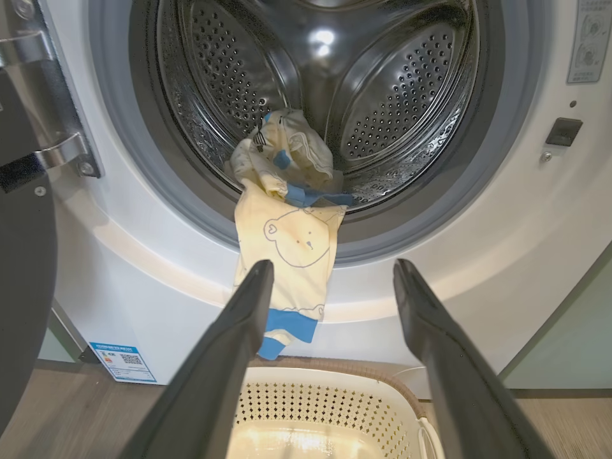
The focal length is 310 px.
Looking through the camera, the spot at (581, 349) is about 39.0 cm away.
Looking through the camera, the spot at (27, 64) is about 21.6 cm away.
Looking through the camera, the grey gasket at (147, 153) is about 27.6 cm away.
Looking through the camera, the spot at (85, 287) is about 37.7 cm away.
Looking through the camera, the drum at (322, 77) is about 54.7 cm away.
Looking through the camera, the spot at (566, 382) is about 45.1 cm away.
